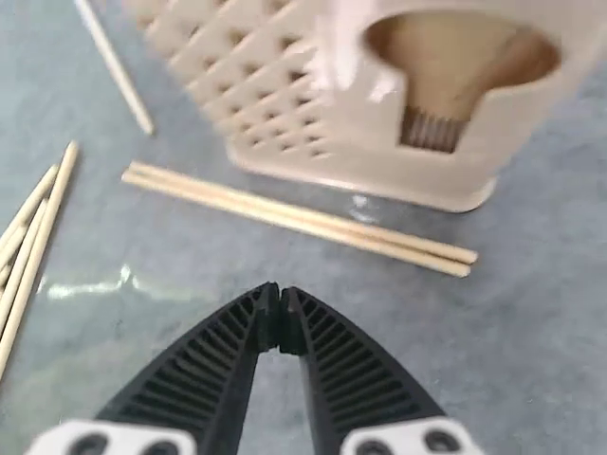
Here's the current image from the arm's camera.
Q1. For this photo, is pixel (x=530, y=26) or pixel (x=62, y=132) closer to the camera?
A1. Pixel (x=530, y=26).

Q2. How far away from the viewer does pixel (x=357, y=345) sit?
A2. Around 4.1 in.

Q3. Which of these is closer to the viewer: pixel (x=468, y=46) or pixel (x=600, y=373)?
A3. Pixel (x=468, y=46).

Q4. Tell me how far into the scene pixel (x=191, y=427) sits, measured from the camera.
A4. Around 3.1 in.

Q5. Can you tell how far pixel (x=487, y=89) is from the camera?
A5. Around 5.1 in.

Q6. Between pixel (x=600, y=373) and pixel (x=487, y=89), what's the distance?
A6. Around 5.6 in.

